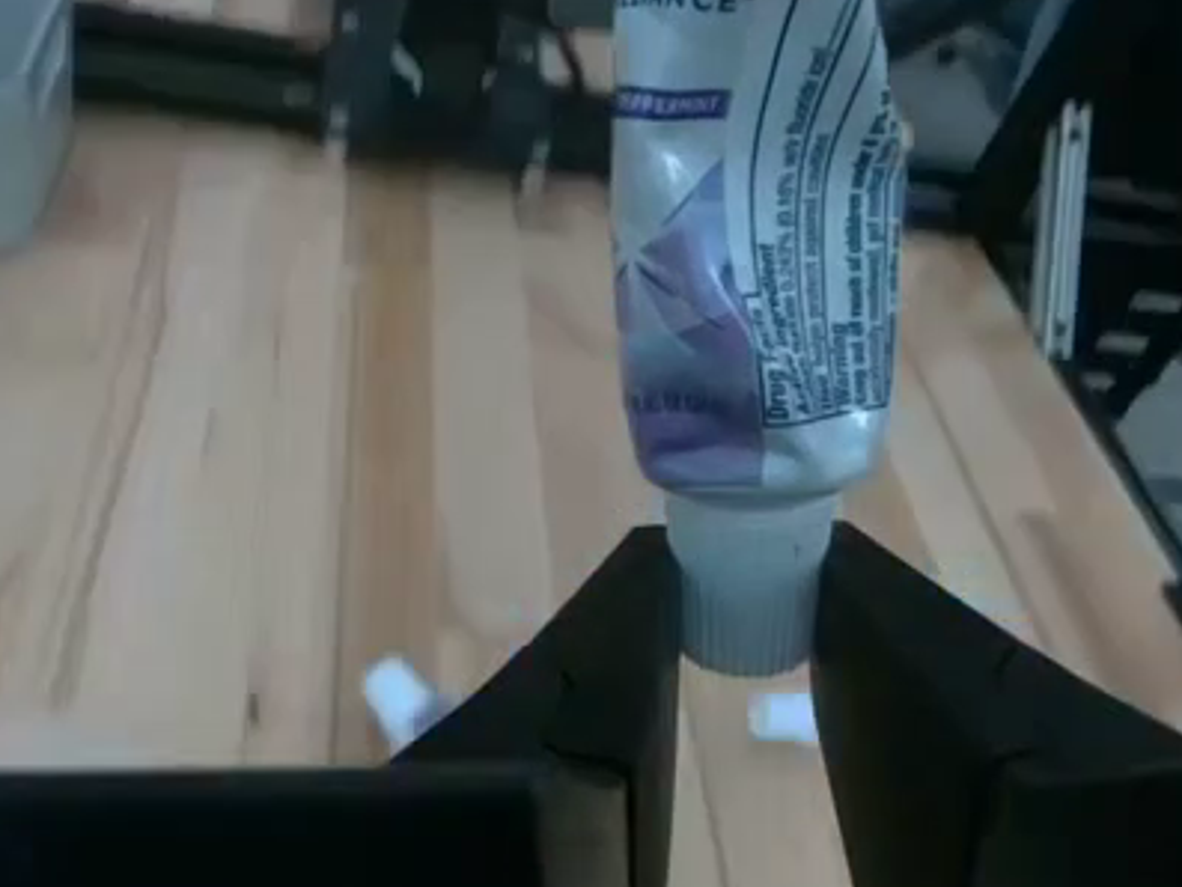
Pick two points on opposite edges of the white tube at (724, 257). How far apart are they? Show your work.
Real size ≈ 2.6 cm
Endpoints: (614, 257), (897, 257)
Size in pixels = 897 - 614 = 283 px
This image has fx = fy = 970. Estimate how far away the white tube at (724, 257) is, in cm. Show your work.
Depth = focal length × real size / size in pixels = 970 × 2.6 / 283 = 8.9 cm
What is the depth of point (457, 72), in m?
0.512
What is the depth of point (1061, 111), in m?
0.596
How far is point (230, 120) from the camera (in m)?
0.505
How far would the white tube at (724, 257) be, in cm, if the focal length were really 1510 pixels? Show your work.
Depth = focal length × real size / size in pixels = 1510 × 2.6 / 283 = 13.9 cm
